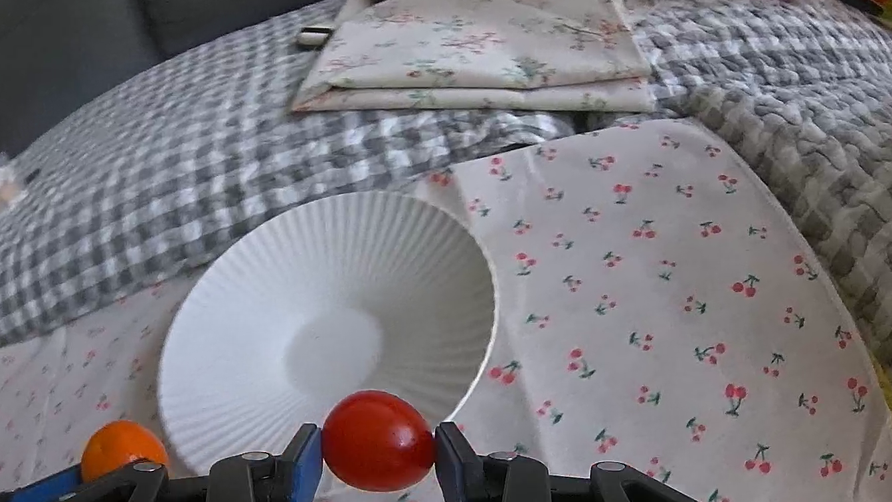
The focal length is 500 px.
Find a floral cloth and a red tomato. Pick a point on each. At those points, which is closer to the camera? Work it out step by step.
Floral cloth: at (531, 28), depth ≈ 39.4 cm
Red tomato: at (376, 439), depth ≈ 12.9 cm
Compare the depths: 12.9 < 39.4
Closer: red tomato
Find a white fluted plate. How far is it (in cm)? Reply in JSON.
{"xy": [353, 292], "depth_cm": 32.9}
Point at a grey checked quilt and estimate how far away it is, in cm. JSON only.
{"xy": [184, 157], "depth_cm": 42.5}
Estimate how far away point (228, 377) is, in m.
0.31
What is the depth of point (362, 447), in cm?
12.9
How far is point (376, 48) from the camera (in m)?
0.43
